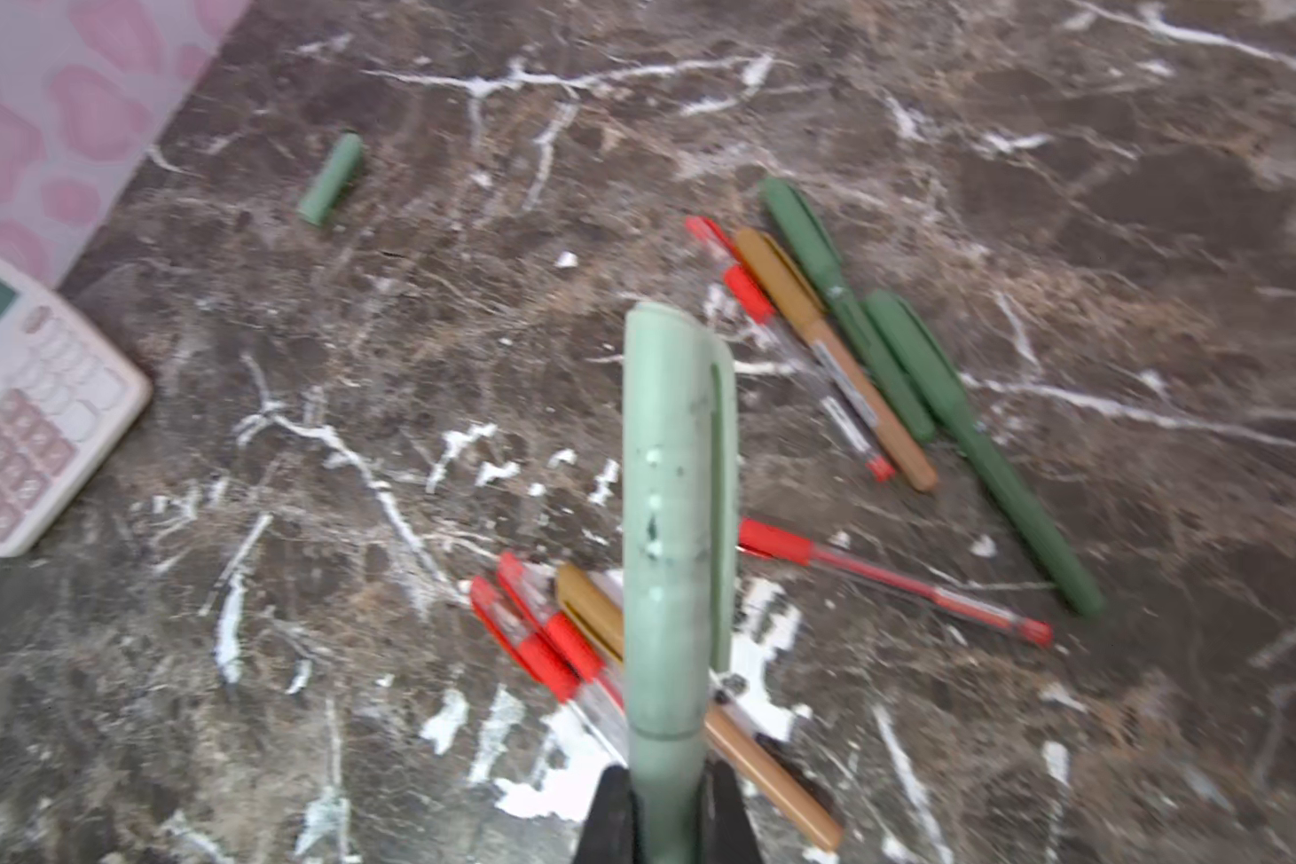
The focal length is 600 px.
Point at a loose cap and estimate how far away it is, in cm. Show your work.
Location: (331, 180)
Edge pixels: (307, 221), (359, 135)
Apparent size = √((359 - 307)² + (221 - 135)²) = 100 px
Real size ≈ 6.0 cm
Distance from the camera = focal length · real size / apparent size = 600 · 6.0 / 100 = 36.0 cm
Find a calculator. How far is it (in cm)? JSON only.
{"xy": [0, 402], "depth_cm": 35.9}
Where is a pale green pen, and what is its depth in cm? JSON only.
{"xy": [674, 611], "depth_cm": 8.5}
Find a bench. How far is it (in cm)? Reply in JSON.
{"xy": [1102, 58], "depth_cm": 28.1}
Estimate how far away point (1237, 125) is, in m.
0.26
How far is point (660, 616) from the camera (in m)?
0.09
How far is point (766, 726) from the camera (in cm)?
22.9
